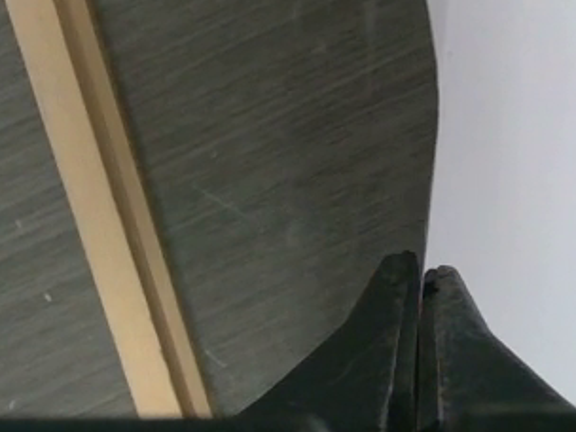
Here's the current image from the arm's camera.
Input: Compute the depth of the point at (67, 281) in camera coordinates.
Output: 30.6 cm
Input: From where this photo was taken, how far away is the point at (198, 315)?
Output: 30.4 cm
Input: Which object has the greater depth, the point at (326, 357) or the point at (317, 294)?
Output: The point at (317, 294)
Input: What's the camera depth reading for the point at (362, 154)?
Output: 28.7 cm
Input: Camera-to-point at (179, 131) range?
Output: 29.1 cm
